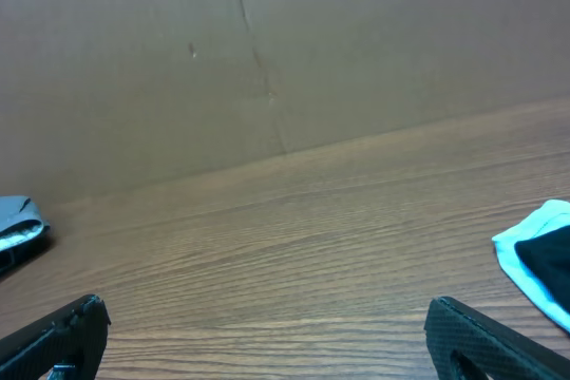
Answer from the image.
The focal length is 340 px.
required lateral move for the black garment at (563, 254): Right.
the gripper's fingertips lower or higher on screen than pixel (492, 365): Higher.
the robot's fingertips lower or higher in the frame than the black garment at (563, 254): Lower.
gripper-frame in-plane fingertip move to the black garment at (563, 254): Right 23 centimeters; down 8 centimeters.
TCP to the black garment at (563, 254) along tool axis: 15 centimeters.
